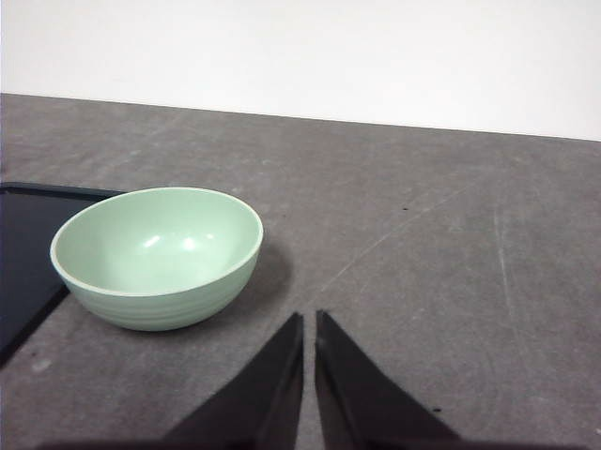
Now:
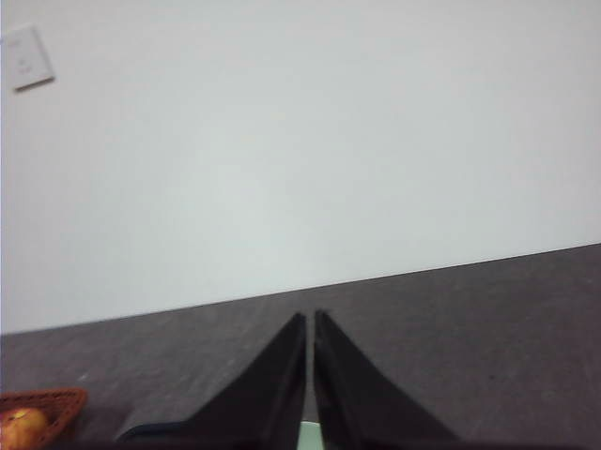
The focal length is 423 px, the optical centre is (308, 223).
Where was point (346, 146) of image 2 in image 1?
out of view
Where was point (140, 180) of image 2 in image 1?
out of view
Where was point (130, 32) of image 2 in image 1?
out of view
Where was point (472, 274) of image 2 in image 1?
[409, 134]
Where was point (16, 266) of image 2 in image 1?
out of view
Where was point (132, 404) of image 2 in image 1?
[7, 166]
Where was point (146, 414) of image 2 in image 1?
[22, 177]
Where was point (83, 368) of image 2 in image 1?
out of view
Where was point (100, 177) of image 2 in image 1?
out of view
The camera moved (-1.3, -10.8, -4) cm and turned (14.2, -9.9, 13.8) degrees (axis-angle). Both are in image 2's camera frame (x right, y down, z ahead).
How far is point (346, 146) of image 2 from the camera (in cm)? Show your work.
Match in image 1: out of view, so can't triangulate
Depth: about 71.5 cm
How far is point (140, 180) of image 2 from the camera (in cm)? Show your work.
Match in image 1: out of view, so can't triangulate
Depth: about 78.3 cm
